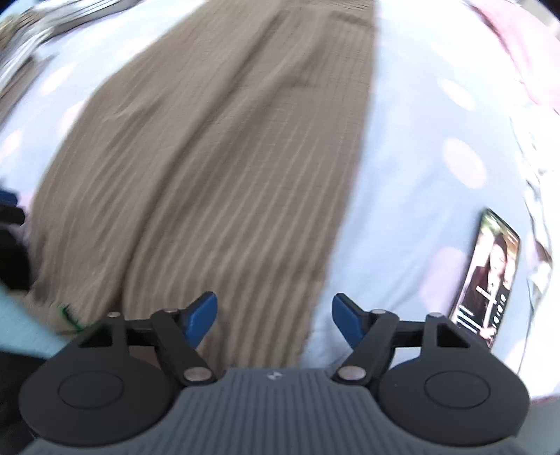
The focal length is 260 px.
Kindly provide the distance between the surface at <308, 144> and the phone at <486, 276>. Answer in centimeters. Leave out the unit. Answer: 23.0
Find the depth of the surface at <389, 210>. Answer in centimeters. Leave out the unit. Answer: 23.2
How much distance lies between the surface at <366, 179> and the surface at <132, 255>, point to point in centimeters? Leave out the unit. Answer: 22.0
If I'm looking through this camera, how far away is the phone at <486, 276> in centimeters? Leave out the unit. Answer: 21.1
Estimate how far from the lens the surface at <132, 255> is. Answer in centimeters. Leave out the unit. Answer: 18.8
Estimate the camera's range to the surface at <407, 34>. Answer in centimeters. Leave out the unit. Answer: 35.1
